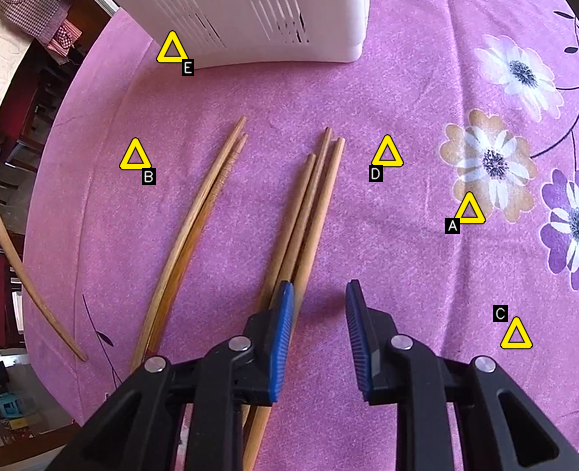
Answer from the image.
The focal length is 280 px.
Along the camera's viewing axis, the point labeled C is 0.103 metres out.
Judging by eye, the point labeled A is 0.118 metres from the camera.
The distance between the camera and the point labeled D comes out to 0.132 metres.
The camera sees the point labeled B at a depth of 0.177 metres.
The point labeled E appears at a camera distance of 0.142 metres.
